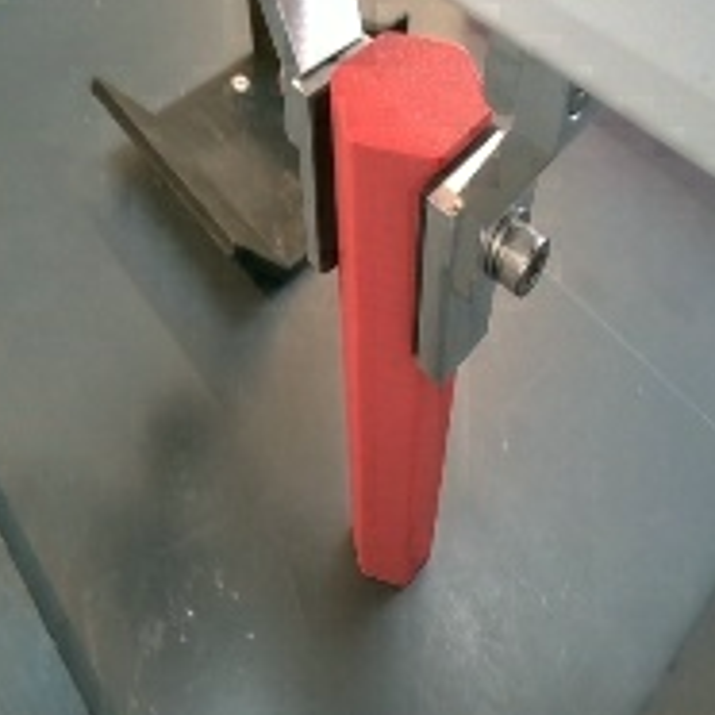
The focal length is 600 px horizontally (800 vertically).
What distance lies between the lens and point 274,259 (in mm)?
286

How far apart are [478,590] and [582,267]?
14.4cm

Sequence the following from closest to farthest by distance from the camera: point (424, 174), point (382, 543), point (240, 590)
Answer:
point (424, 174)
point (382, 543)
point (240, 590)

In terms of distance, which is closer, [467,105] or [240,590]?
[467,105]

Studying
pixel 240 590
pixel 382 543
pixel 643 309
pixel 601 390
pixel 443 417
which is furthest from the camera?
pixel 643 309

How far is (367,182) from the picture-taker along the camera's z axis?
0.119 m

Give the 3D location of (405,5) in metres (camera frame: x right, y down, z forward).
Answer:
(0.032, -0.176, 0.410)

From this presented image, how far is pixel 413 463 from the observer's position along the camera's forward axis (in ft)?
0.568

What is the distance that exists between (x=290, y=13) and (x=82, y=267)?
21.6cm

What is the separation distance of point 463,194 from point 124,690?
0.182 m

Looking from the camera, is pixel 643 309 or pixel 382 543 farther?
pixel 643 309

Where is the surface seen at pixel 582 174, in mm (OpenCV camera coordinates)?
(126, -76, 337)

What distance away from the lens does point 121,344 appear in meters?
0.280

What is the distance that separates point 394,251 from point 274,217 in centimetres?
19.1

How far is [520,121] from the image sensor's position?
3.93 inches

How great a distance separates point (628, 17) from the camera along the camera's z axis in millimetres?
71

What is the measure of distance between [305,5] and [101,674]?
185 mm

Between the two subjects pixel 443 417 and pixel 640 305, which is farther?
pixel 640 305

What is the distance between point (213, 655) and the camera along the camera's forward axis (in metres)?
0.216

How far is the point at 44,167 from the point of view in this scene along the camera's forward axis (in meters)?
0.333

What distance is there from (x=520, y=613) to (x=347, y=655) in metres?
0.067

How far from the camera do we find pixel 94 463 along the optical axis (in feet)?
0.825

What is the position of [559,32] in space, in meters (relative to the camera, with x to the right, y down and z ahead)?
(0.026, -0.031, 0.078)
